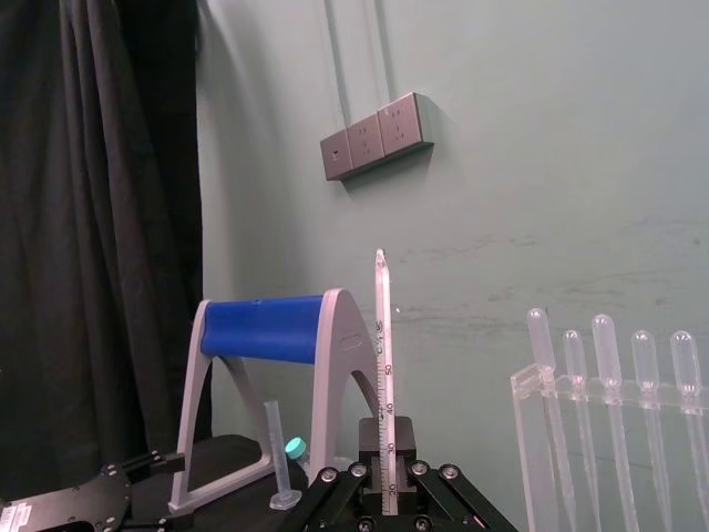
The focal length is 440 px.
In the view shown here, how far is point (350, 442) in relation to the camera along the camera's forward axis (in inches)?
39.93

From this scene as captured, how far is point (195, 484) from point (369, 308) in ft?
1.500

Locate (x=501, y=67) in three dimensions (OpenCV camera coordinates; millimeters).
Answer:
(218, -315, 663)

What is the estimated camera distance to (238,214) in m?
1.281

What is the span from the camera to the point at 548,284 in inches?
25.56

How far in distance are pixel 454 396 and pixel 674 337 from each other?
545 mm

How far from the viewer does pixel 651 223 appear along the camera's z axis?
0.545 m

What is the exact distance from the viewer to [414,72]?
0.779 metres

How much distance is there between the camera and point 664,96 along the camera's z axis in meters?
0.522

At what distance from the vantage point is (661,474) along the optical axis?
0.299 m

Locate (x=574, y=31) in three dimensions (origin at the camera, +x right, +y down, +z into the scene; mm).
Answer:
(292, -327, 584)

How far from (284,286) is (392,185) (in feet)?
1.489

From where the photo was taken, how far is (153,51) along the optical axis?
1.220 metres

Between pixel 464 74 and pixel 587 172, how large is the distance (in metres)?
0.261

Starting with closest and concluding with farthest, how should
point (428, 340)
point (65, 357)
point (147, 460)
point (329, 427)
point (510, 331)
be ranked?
point (329, 427) → point (147, 460) → point (510, 331) → point (428, 340) → point (65, 357)

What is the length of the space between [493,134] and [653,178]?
0.236 m

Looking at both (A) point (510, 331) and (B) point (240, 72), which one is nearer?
(A) point (510, 331)

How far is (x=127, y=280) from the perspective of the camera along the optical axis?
0.929 m

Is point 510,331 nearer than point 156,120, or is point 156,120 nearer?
point 510,331

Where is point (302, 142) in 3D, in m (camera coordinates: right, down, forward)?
(-0.132, -0.310, 1.033)

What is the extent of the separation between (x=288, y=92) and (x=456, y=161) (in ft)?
1.704

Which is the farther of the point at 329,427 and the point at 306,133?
the point at 306,133

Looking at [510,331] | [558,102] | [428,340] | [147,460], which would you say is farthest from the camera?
[428,340]
